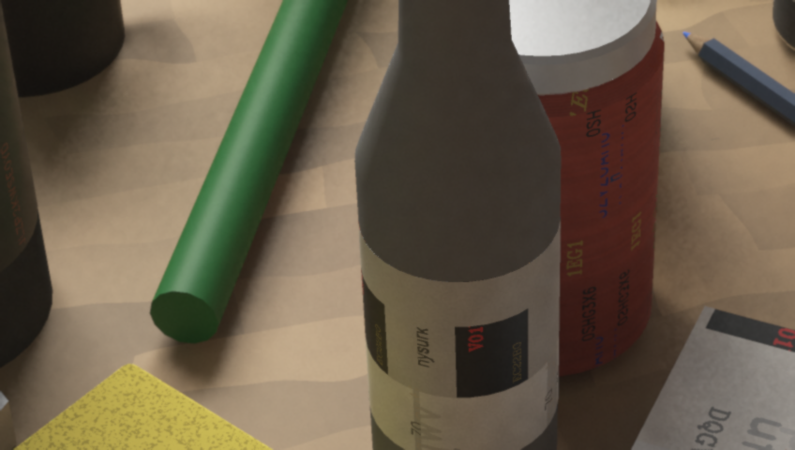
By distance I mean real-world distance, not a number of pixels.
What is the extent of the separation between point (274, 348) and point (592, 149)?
15.1 centimetres

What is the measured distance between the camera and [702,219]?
2.772 feet

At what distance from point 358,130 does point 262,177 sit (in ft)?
0.213

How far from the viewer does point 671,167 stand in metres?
0.869

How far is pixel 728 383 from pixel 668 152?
162mm

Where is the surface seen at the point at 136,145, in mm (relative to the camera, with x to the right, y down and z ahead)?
(-103, -31, 891)

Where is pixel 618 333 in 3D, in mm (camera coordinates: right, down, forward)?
(75, 37, 775)

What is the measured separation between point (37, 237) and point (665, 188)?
0.237m

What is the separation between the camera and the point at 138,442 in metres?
0.713

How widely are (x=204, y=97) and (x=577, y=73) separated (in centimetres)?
25.4

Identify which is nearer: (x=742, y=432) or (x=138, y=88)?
(x=742, y=432)

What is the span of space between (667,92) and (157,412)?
0.283m

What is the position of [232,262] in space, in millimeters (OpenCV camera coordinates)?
(-59, 14, 808)

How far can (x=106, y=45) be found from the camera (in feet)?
3.038

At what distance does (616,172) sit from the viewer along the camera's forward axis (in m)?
0.726

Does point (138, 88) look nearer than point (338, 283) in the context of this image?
No

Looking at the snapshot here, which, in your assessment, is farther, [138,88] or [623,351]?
[138,88]

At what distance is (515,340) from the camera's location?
2.206ft

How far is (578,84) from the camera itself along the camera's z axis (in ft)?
2.299

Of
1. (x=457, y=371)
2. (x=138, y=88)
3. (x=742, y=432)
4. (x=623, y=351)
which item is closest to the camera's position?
(x=457, y=371)

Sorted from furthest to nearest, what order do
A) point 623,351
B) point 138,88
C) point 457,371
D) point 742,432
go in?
point 138,88 > point 623,351 > point 742,432 > point 457,371

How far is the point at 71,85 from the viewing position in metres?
0.921

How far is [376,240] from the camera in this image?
658 millimetres
